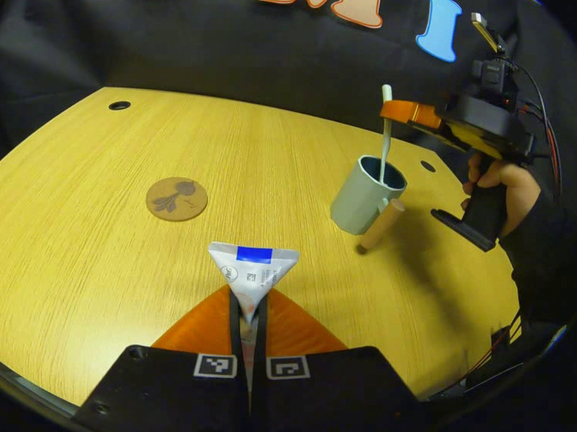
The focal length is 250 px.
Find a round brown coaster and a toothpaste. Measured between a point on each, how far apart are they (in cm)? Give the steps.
Round brown coaster: pixel (176, 199), depth ≈ 31.5 cm
Toothpaste: pixel (253, 272), depth ≈ 12.7 cm
Difference in the image plane ≈ 10.8 cm
Depth difference = 31.5 - 12.7 = 18.8 cm
Total distance = sqrt(difference in the image plane^2 + depth difference^2) = sqrt(10.8^2 + 18.8^2) = 21.7 cm
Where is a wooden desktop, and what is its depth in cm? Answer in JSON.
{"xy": [68, 253], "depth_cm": 21.8}
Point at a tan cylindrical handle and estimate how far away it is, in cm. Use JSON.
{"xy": [381, 224], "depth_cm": 25.2}
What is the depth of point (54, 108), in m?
0.513
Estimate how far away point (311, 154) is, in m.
0.469
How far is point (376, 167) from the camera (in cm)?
31.3
